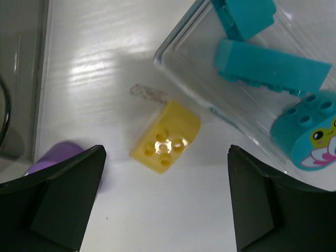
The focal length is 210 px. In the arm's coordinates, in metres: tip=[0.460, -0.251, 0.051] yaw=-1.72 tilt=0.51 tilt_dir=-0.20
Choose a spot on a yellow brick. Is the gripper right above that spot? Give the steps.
Yellow brick: at (165, 136)
Going straight down, the gripper lands at: (159, 144)
Error right in the picture ~ 0.004 m
Error up in the picture ~ 0.007 m
Picture right, in the arm's axes = (cos(yaw), sin(yaw)) = (cos(-1.72), sin(-1.72)) = (-0.149, -0.989)
Picture up, in the arm's axes = (-sin(yaw), cos(yaw)) = (0.989, -0.149)
Move = error right * picture right + error up * picture up = 0.004 * (-0.149, -0.989) + 0.007 * (0.989, -0.149) = (0.006, -0.005) m
Target = tip + move = (0.460, -0.251) + (0.006, -0.005) = (0.466, -0.256) m
Distance to move = sqrt(0.006**2 + (-0.005)**2) = 0.008 m
Lined up (within 0.02 m)? 0.008 < 0.02, so yes
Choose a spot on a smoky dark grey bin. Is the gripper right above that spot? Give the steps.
Smoky dark grey bin: at (21, 63)
Going straight down, the gripper lands at: (159, 144)
Error right in the picture ~ -0.106 m
Error up in the picture ~ 0.058 m
Picture right, in the arm's axes = (cos(yaw), sin(yaw)) = (cos(-1.72), sin(-1.72)) = (-0.149, -0.989)
Picture up, in the arm's axes = (-sin(yaw), cos(yaw)) = (0.989, -0.149)
Move = error right * picture right + error up * picture up = -0.106 * (-0.149, -0.989) + 0.058 * (0.989, -0.149) = (0.073, 0.096) m
Target = tip + move = (0.460, -0.251) + (0.073, 0.096) = (0.533, -0.155) m
Distance to move = sqrt(0.073**2 + 0.096**2) = 0.121 m
Lined up (within 0.02 m)? 0.121 >= 0.02, so no
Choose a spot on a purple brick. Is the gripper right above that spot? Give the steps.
Purple brick: at (55, 155)
Going straight down, the gripper lands at: (159, 144)
Error right in the picture ~ -0.084 m
Error up in the picture ~ -0.011 m
Picture right, in the arm's axes = (cos(yaw), sin(yaw)) = (cos(-1.72), sin(-1.72)) = (-0.149, -0.989)
Picture up, in the arm's axes = (-sin(yaw), cos(yaw)) = (0.989, -0.149)
Move = error right * picture right + error up * picture up = -0.084 * (-0.149, -0.989) + (-0.011) * (0.989, -0.149) = (0.002, 0.085) m
Target = tip + move = (0.460, -0.251) + (0.002, 0.085) = (0.462, -0.166) m
Distance to move = sqrt(0.002**2 + 0.085**2) = 0.085 m
Lined up (within 0.02 m)? 0.085 >= 0.02, so no
